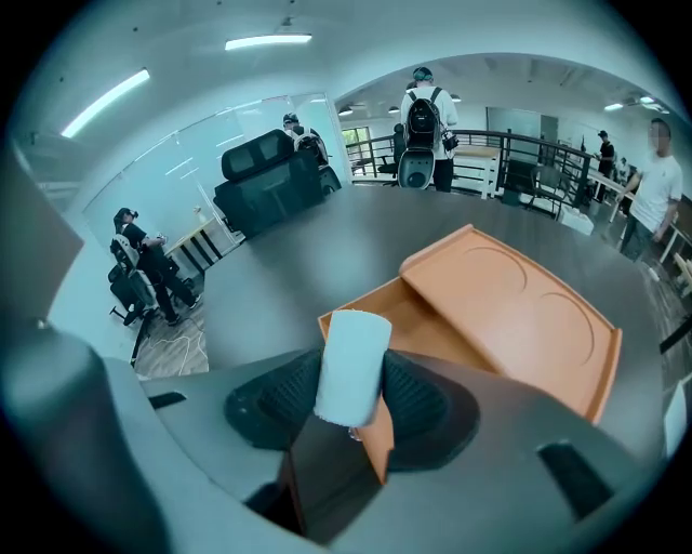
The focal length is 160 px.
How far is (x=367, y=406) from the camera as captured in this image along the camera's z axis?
0.09 metres

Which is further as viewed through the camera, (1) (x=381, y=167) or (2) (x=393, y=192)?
(1) (x=381, y=167)

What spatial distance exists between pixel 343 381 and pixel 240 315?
1.076ft

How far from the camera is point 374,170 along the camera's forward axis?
3.72m

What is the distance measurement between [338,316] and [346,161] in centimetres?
449.3

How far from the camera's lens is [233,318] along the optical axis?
31.3 centimetres

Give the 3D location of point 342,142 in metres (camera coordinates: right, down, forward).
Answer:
(-0.166, -3.155, 3.338)

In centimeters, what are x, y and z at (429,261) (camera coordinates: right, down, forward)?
(10.6, -1.5, 20.2)

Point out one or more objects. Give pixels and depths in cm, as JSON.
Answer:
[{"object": "tray", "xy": [417, 325], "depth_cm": 20.4}]

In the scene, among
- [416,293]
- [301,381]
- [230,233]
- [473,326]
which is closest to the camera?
[301,381]

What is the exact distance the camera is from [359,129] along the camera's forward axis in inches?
146.77

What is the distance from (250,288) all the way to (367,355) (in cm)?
38.6

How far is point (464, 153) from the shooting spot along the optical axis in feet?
4.19

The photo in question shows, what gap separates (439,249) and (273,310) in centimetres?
31.1

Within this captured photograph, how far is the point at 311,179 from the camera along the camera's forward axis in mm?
766

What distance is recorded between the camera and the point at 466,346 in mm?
161

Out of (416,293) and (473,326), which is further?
(416,293)

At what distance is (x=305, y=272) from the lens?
14.47 inches
